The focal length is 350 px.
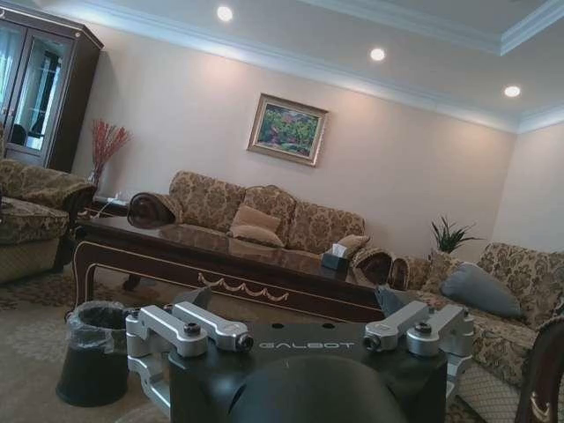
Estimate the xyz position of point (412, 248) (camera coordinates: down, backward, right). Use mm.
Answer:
(393, -3971, 1558)

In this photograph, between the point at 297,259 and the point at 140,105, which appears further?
the point at 140,105

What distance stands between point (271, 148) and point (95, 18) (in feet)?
7.946

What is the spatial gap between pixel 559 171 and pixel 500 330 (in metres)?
2.545

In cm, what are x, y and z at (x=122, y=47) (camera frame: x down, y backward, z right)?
(-185.7, -380.5, -171.9)

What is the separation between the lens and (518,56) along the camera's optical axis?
2926 mm

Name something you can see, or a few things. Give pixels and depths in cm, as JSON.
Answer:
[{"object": "bin", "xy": [94, 352], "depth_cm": 112.0}]

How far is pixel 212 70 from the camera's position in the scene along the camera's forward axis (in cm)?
386.1

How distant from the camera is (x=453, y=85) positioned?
3.703 m

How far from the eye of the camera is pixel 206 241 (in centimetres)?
198.2

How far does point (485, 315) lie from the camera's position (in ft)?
6.922

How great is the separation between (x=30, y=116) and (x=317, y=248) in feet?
10.417

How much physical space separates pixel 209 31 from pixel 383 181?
2.590 metres

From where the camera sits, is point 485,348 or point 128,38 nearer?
point 485,348

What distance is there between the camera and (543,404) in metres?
1.336

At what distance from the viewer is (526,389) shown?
55.30 inches

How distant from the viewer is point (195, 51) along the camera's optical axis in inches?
151.55
